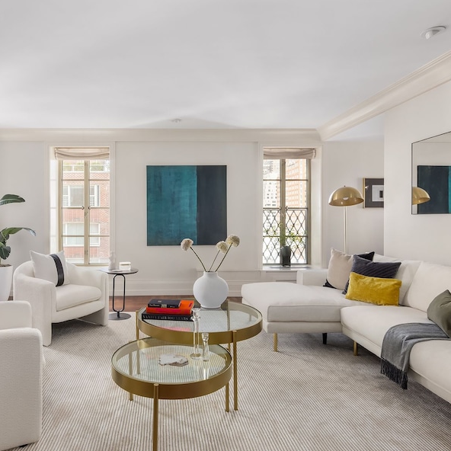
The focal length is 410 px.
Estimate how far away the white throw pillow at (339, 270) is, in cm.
390.4
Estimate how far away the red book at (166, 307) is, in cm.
281.1
